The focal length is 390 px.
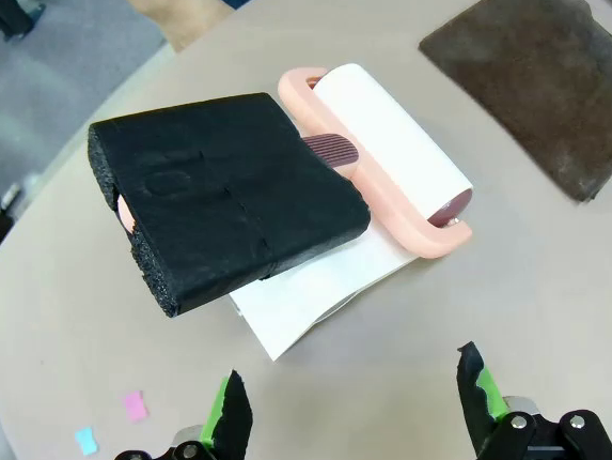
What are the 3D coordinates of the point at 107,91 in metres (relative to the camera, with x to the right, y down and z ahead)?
(-0.869, -0.609, 1.474)

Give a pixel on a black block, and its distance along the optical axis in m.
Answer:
(230,194), 0.131 m

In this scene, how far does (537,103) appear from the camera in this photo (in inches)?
9.03

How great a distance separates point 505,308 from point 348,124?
0.483 feet

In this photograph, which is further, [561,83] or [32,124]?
[32,124]

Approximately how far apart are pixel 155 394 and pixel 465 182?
25.1 centimetres

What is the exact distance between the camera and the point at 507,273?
8.72 inches

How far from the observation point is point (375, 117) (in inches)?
7.95

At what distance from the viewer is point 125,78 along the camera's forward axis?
4.795 ft

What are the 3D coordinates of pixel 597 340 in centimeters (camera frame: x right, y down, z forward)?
(19.3, 7.2, 19.8)

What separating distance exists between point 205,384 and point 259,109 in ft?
0.609

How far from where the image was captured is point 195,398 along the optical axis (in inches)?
9.71

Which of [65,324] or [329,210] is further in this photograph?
[65,324]

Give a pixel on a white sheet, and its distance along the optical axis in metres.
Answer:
(314, 290), 0.157 metres

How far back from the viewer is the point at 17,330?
0.296 m

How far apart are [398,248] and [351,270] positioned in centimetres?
4.0

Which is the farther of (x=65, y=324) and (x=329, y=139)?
(x=65, y=324)

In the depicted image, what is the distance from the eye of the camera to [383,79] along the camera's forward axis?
26.5 centimetres

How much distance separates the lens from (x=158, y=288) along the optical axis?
109 mm
